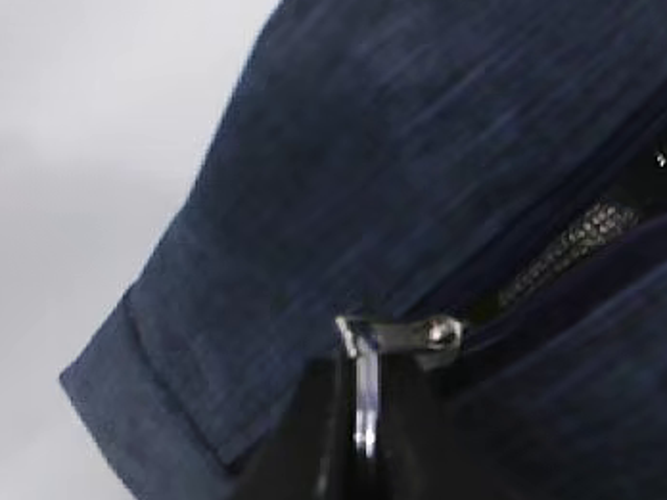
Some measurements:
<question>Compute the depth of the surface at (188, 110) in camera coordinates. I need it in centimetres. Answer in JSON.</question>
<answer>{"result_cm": 35.4}</answer>
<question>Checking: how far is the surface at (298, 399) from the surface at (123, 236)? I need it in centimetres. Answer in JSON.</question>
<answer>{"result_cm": 22.8}</answer>
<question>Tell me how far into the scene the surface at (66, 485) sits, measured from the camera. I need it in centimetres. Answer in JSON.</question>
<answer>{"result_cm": 27.5}</answer>
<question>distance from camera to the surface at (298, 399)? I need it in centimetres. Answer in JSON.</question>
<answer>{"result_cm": 10.4}</answer>
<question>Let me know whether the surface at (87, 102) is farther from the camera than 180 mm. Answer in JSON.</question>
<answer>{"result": true}</answer>
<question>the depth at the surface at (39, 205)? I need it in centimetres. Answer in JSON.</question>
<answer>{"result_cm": 32.2}</answer>
